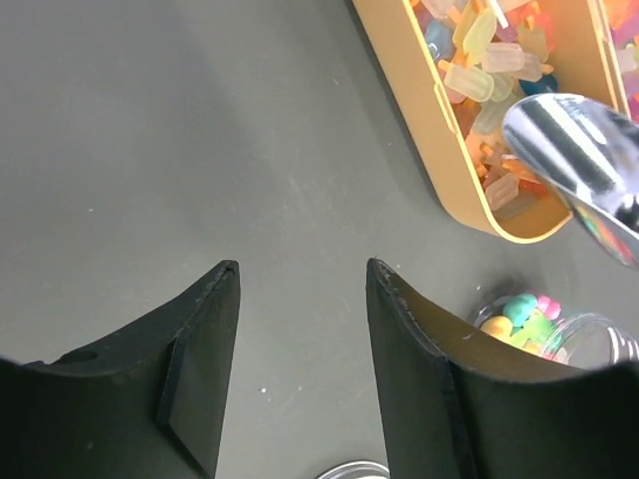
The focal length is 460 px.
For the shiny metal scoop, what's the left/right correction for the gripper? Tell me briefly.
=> For the shiny metal scoop: 14.2 centimeters to the right.
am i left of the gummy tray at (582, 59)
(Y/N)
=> Y.
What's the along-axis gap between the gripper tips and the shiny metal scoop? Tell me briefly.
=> About 7.3 centimeters along the axis.
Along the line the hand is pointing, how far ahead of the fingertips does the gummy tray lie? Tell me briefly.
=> Close to 13.9 centimeters.
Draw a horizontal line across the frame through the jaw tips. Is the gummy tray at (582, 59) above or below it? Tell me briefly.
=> The gummy tray at (582, 59) appears above the jaw tips in the frame.
